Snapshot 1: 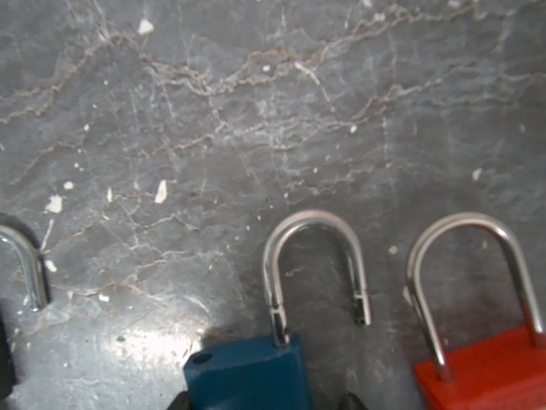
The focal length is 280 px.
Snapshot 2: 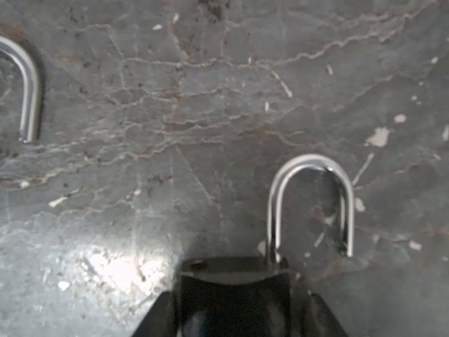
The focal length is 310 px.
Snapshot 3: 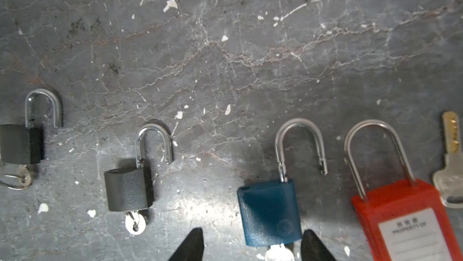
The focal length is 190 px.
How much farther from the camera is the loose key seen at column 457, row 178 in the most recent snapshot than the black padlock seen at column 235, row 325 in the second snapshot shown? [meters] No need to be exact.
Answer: 0.03 meters
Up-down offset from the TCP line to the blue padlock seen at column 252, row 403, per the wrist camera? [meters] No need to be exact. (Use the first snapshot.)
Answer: up: 0.01 meters
